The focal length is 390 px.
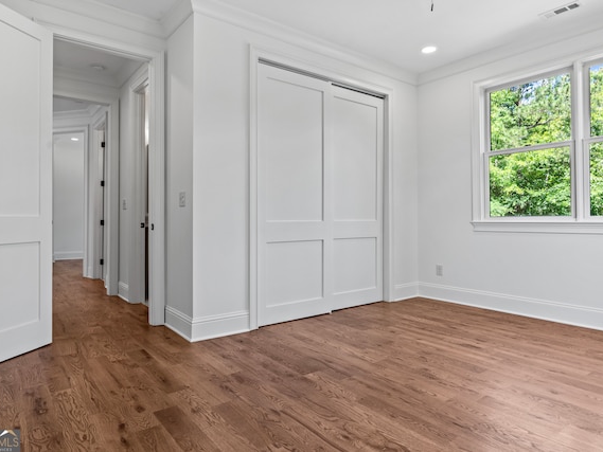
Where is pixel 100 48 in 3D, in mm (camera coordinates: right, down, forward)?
(-1652, -1459, 3113)

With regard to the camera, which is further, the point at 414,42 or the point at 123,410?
the point at 414,42

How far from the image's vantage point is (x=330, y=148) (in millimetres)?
3937

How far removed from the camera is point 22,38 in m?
2.62

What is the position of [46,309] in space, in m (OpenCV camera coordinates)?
(-1.90, 0.62, 2.81)

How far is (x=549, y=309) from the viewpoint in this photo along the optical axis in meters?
3.72

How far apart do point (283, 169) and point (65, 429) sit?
2.53m

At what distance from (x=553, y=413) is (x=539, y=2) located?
10.2 feet

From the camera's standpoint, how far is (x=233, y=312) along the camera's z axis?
10.5 ft

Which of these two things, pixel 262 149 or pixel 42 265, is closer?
pixel 42 265

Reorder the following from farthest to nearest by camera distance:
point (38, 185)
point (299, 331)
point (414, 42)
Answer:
1. point (414, 42)
2. point (299, 331)
3. point (38, 185)

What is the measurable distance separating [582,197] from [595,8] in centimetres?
158

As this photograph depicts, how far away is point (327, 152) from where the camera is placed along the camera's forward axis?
3.91m

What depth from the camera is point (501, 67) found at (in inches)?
161

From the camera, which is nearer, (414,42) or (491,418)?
(491,418)

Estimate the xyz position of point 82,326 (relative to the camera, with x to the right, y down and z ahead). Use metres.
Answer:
(-1.93, 0.89, 3.34)

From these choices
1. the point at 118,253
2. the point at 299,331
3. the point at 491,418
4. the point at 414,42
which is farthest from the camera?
the point at 118,253

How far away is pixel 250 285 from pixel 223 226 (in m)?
0.56

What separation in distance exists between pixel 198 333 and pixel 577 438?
2367 millimetres

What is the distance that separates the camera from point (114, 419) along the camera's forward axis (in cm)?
177

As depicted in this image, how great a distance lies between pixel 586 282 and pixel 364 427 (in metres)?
2.89

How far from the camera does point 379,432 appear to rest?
1.69 meters

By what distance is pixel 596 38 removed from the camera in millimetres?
3449
